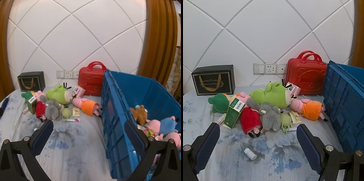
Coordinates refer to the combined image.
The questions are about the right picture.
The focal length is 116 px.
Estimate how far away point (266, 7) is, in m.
0.570
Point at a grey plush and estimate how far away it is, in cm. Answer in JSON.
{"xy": [269, 117], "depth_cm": 46.5}
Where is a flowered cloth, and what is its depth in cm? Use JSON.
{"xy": [239, 173], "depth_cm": 35.2}
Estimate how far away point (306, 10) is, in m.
0.591
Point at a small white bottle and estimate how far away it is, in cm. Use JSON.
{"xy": [250, 153], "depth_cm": 40.9}
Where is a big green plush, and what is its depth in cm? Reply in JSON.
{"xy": [273, 95], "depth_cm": 51.0}
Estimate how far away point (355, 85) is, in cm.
30.2
